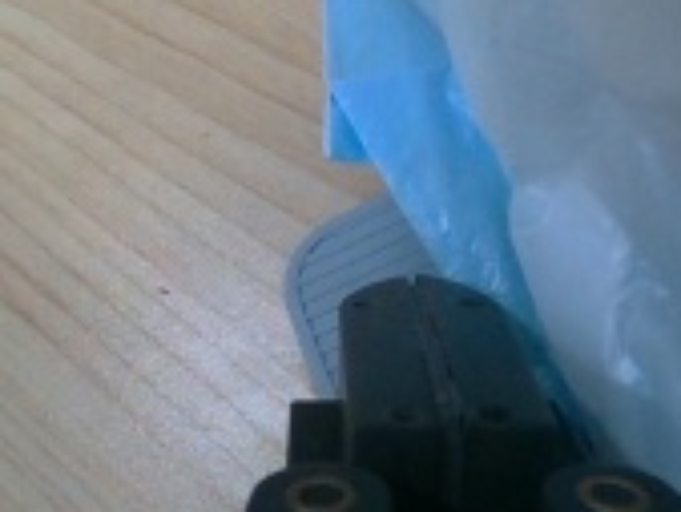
**Pixel 122,66 — depth in centimeters? Digits only.**
18.6

**Which would the camera see as farther away: pixel 300,429 or pixel 259,304?**
pixel 259,304

**Estimate the true distance between pixel 328,223 and pixel 674,372. Measure in centimeters. Digits only.**
7.2

**What distance separates pixel 106,235 from pixel 122,66 in centimeters? Digits only.**
4.8

**Which object lies further away from the lens, pixel 207,288 or pixel 674,372?**
pixel 207,288

**Where along the depth axis is pixel 106,235, counting from the camera in centimeters? Digits only.**
15.6

**Give me the range from the camera to pixel 328,223. Measure in centimeters. Digits only.**
14.2

